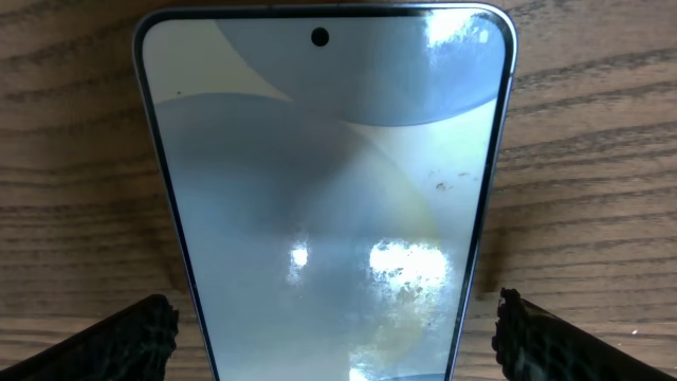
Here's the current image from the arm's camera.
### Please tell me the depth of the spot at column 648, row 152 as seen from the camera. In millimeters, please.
~84 mm

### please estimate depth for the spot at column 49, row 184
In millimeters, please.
~90 mm

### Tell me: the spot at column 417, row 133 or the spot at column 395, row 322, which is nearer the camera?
the spot at column 417, row 133

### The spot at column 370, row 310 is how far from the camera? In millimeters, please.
~97 mm

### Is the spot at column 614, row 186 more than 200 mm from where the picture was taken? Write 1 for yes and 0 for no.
0

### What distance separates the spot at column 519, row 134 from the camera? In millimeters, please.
~82 mm

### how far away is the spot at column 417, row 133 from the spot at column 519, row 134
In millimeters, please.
~28 mm

